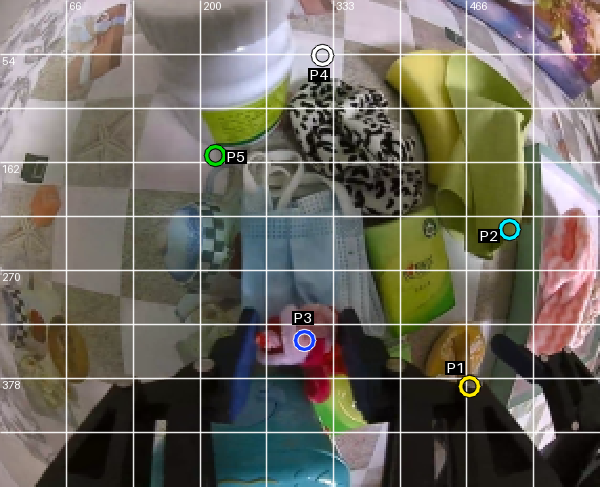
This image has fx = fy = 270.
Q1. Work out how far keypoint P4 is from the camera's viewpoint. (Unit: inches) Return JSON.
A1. {"answer_in": 6}

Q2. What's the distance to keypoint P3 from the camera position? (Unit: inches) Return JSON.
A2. {"answer_in": 4}

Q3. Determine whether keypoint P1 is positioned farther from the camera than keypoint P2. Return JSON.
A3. {"answer": false}

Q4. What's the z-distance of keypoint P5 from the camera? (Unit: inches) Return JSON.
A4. {"answer_in": 6}

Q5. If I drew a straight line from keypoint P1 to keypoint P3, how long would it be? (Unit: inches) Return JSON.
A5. {"answer_in": 3}

